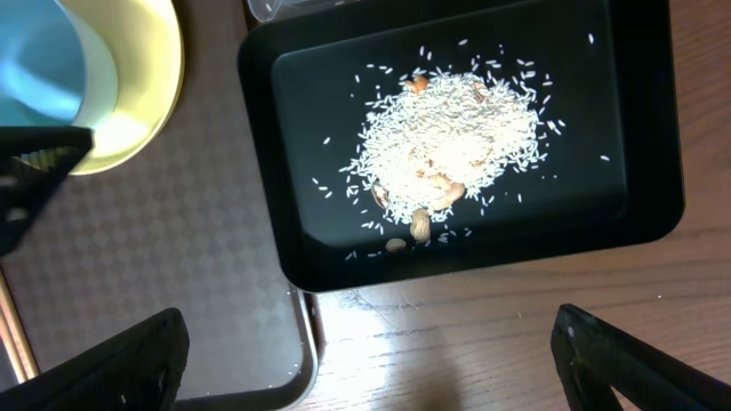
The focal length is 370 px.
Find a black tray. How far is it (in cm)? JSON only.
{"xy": [610, 203], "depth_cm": 27.6}
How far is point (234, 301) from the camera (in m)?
0.312
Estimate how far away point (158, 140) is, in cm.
29.8
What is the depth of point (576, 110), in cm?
26.8
